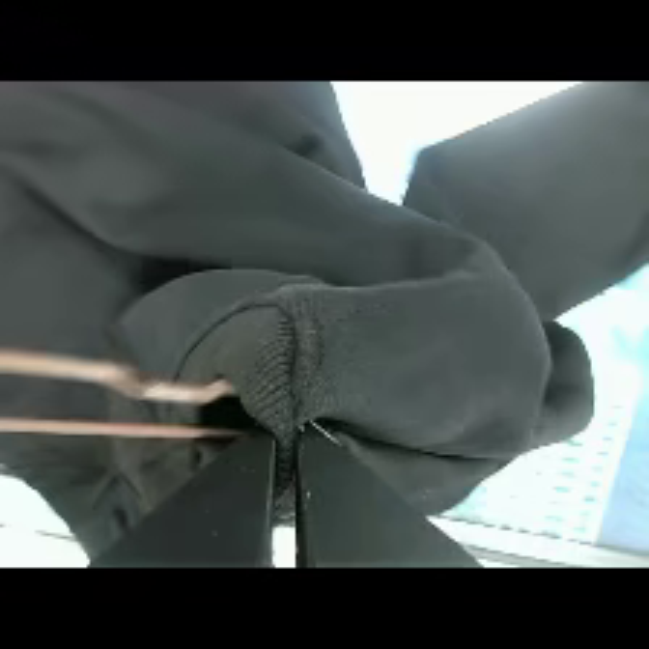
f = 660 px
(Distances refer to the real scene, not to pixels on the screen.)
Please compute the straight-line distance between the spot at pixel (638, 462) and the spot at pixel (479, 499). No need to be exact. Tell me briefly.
Around 11cm.
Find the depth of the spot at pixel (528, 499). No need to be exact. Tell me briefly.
I'd say 45cm.
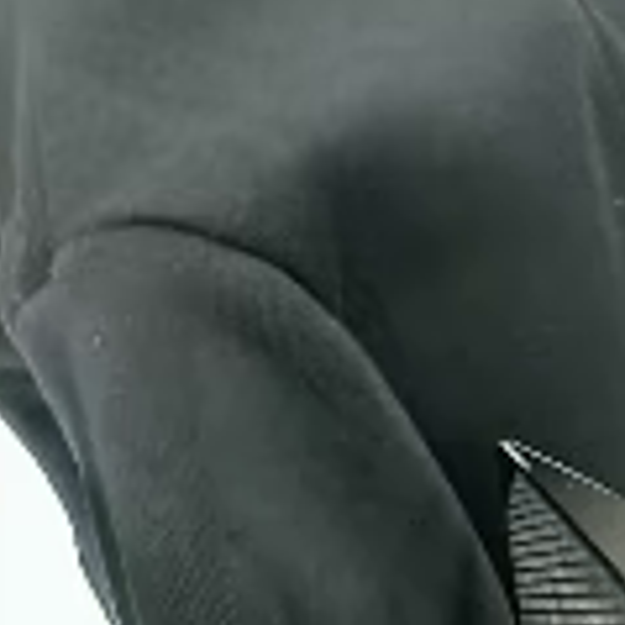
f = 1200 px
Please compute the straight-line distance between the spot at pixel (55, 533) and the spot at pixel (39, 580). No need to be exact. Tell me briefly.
Around 2cm.
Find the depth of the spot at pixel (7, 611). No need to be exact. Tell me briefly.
I'd say 45cm.
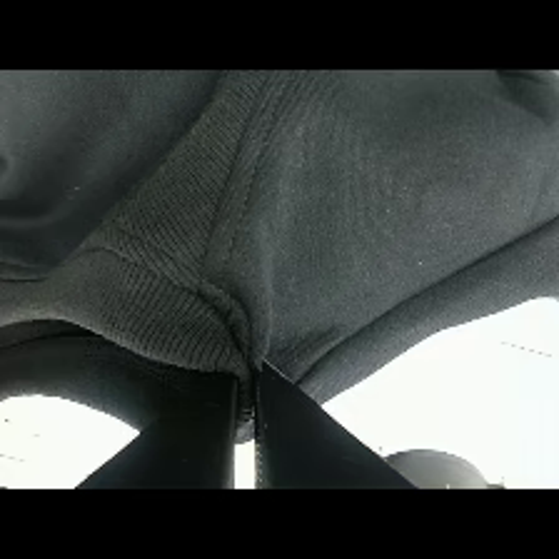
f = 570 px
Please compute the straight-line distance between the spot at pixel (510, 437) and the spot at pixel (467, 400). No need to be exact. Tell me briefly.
Around 5cm.
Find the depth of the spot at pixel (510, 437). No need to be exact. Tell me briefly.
I'd say 42cm.
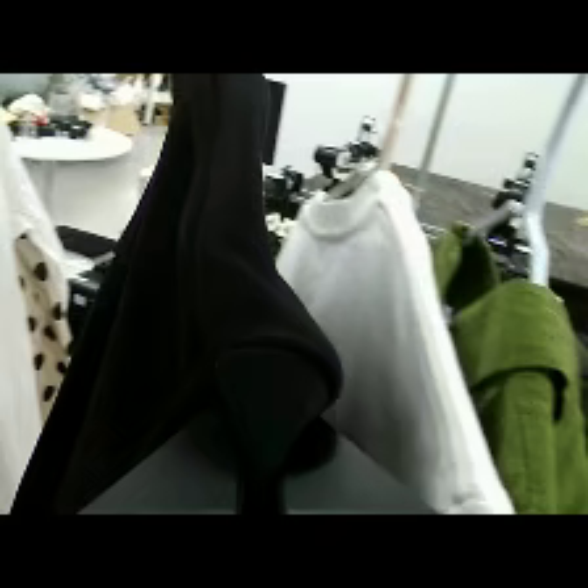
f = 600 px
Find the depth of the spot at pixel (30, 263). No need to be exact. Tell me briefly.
I'd say 81cm.
